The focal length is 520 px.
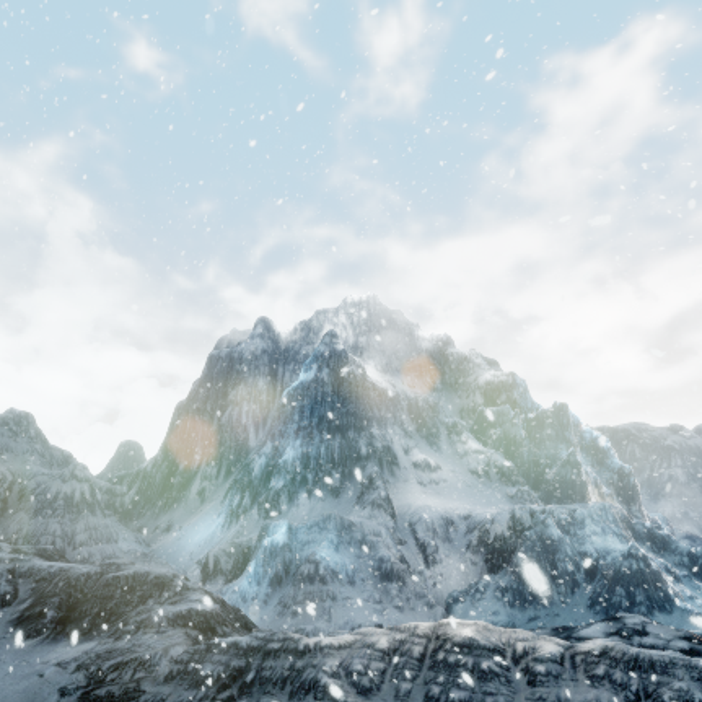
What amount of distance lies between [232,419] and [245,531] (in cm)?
1557

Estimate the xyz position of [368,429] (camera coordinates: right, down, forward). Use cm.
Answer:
(121, 571, 3609)

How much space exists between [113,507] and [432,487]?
24173 mm

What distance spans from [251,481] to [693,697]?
28.7 m

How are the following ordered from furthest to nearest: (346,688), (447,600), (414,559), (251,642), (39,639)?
1. (414,559)
2. (447,600)
3. (39,639)
4. (251,642)
5. (346,688)

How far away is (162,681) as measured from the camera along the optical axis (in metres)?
10.2

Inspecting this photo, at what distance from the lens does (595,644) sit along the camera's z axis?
10.3 m

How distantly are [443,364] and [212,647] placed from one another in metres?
43.4

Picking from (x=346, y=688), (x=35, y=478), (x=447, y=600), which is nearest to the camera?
(x=346, y=688)

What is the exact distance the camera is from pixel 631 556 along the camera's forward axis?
66.3 ft

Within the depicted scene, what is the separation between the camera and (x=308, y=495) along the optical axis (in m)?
31.6

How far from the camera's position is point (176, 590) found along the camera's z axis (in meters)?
13.7

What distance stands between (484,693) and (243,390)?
39.5 metres

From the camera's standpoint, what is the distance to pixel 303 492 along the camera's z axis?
3184cm

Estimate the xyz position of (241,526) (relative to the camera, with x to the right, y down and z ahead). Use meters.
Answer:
(-6.75, 11.05, 30.91)

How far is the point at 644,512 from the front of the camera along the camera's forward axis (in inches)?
1573

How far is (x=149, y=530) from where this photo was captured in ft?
127

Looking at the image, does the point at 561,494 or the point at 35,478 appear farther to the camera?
the point at 561,494

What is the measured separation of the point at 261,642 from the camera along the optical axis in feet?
36.3

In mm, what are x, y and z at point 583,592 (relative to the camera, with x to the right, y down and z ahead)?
(9342, 9815, 20547)

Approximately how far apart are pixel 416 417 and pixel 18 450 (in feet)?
93.8

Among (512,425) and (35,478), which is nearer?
(35,478)

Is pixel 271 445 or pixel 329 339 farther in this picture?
pixel 329 339
